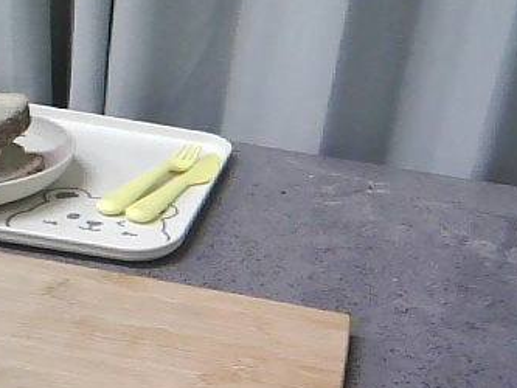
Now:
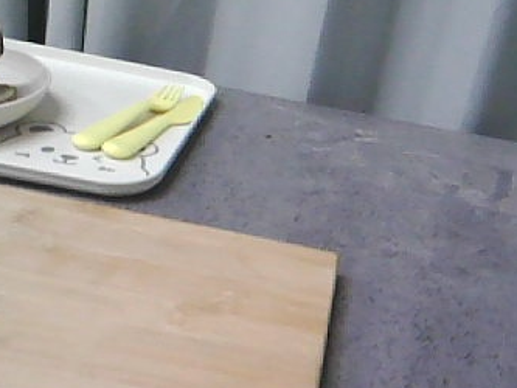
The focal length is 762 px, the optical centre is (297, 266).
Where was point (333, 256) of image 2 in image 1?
[345, 317]
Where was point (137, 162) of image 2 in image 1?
[158, 225]
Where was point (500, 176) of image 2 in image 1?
[508, 224]
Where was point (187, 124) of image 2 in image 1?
[204, 184]
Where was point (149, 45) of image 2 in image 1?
[168, 102]
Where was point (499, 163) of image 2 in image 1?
[507, 211]
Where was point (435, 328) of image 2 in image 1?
[445, 387]
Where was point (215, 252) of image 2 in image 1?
[233, 318]
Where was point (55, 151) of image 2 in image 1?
[80, 217]
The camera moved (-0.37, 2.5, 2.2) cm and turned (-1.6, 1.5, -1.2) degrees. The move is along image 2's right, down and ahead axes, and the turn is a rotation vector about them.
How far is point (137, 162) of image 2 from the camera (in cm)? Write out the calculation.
Same point in image 1: (158, 225)
Lens distortion: small
Without the rotation = (158, 225) rotated by (1.6, -1.5, 1.2) degrees = (138, 200)
Parallax in y = 200 − 162 = 38 px
Pixels from centre = 200 − 266 = -66 px
Depth = (focal length × move down − pixels from centre × move ahead) / parallax = (762 × 2.5 − (-66) × 2.2) / 38 = (1905 − (-145.2)) / 38 = 2050.2 / 38 = 54.0 cm
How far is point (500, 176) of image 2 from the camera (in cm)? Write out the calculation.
Same point in image 1: (508, 224)
Lens distortion: small
Without the rotation = (508, 224) rotated by (1.6, -1.5, 1.2) degrees = (488, 207)
Parallax in y = 207 − 176 = 31 px
Pixels from centre = 207 − 266 = -59 px
Depth = (focal length × move down − pixels from centre × move ahead) / parallax = (762 × 2.5 − (-59) × 2.2) / 31 = (1905 − (-129.8)) / 31 = 2034.8 / 31 = 65.6 cm
